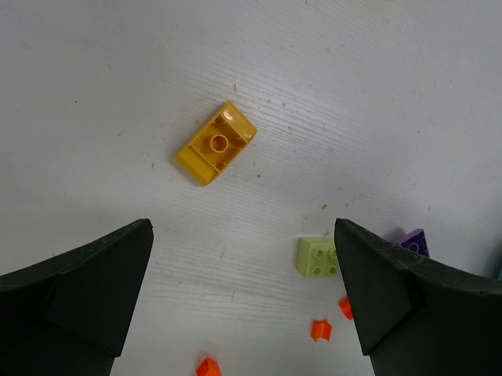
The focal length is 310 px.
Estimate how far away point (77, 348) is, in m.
0.09
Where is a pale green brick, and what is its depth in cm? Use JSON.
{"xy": [316, 260], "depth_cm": 26.5}
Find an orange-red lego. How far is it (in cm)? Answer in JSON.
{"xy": [321, 328], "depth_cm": 29.7}
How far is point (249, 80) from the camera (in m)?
0.24
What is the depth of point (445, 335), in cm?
6.5
